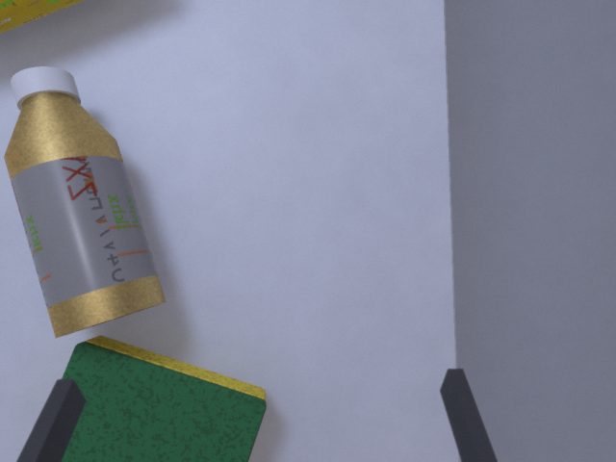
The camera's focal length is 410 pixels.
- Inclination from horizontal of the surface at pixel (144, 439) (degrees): 0
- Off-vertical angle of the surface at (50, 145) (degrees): 82
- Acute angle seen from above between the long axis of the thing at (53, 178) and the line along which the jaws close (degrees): 73
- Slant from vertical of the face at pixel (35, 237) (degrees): 52
